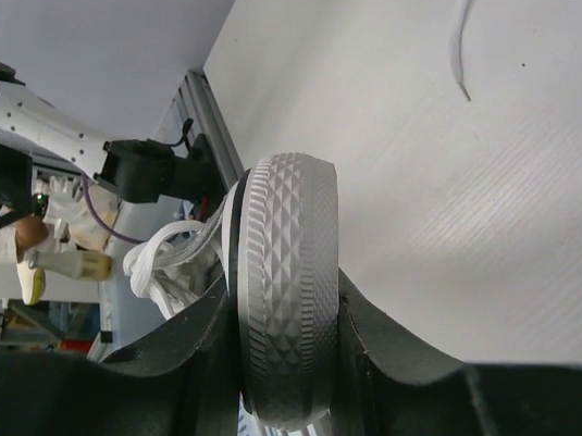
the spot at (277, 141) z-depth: 20.9 in
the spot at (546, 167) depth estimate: 10.4 in
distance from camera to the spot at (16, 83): 23.7 in
